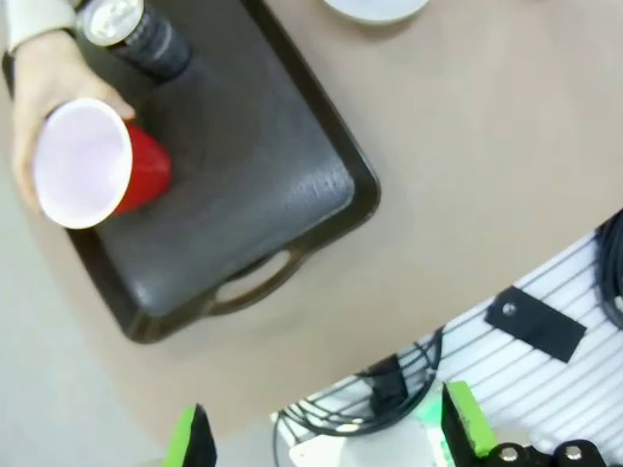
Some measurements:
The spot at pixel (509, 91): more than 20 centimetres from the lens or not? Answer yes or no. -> yes
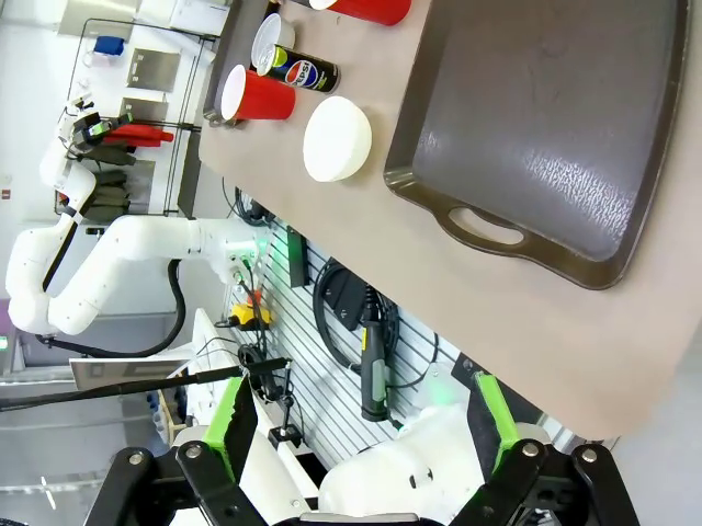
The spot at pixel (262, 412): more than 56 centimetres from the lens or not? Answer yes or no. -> yes
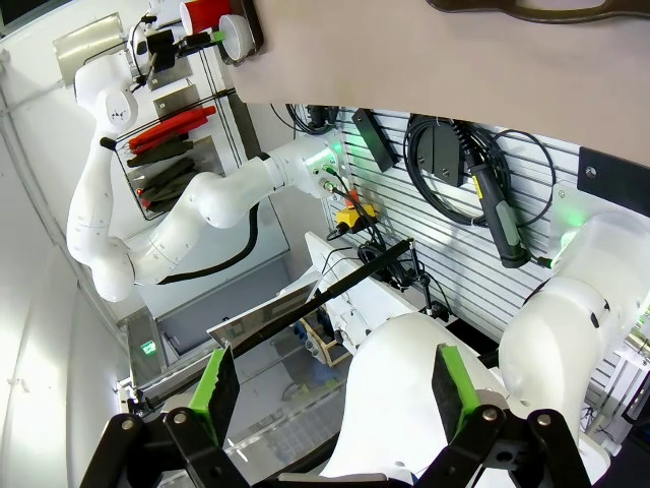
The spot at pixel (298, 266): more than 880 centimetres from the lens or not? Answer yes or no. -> no
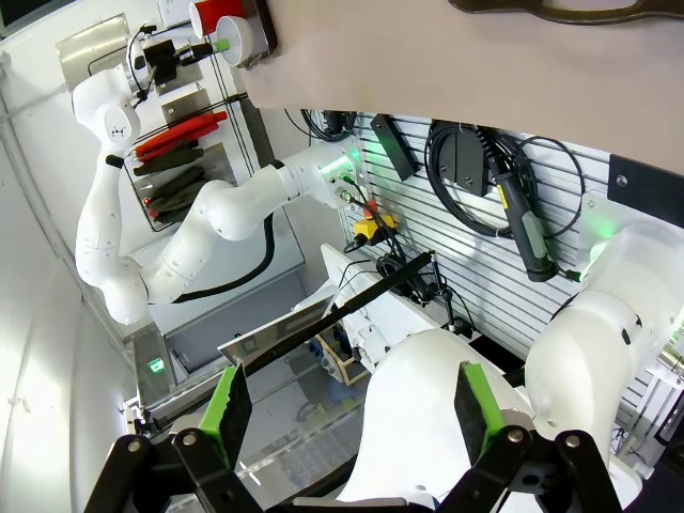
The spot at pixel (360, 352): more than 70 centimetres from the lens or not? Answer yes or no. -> yes
